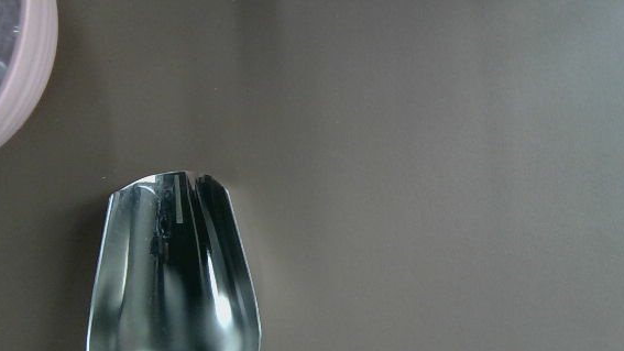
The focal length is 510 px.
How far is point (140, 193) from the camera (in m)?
0.309
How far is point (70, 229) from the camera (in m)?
0.319
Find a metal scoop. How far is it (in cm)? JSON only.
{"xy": [174, 315], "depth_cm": 30.6}
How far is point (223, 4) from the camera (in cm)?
31.8
